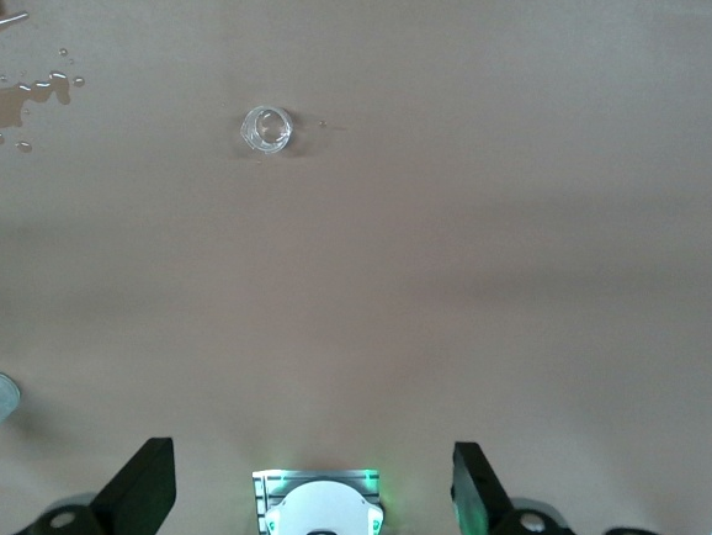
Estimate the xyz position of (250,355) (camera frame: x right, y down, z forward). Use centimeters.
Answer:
(-14.8, 12.4, 66.3)

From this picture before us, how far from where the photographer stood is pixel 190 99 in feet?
1.782

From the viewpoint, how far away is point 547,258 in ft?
2.051

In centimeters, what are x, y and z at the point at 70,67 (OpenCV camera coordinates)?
(-31.8, -22.3, 52.7)

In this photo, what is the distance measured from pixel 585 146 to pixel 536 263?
0.154 metres

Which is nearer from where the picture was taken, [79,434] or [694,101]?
[694,101]

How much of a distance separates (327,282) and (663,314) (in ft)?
1.534

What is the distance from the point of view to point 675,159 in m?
0.585

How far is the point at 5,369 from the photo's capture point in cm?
66.0

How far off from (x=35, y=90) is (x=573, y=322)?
731 mm

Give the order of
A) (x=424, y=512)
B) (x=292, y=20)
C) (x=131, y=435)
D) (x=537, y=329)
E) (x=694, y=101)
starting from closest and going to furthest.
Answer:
(x=292, y=20) → (x=694, y=101) → (x=537, y=329) → (x=131, y=435) → (x=424, y=512)

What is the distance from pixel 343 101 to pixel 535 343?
41.7 centimetres

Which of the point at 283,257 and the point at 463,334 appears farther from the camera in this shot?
the point at 463,334

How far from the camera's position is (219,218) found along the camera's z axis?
59.3 centimetres

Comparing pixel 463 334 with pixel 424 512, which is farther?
pixel 424 512

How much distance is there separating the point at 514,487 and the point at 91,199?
0.753 metres

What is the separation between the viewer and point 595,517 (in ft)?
2.605

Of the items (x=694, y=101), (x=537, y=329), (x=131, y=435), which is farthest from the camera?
(x=131, y=435)

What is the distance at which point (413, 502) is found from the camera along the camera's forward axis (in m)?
0.769

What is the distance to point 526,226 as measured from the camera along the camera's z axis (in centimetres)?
60.9

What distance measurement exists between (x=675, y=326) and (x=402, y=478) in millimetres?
461

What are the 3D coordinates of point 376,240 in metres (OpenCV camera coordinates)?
(0.026, -0.033, 0.609)

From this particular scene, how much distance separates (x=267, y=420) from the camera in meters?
0.703
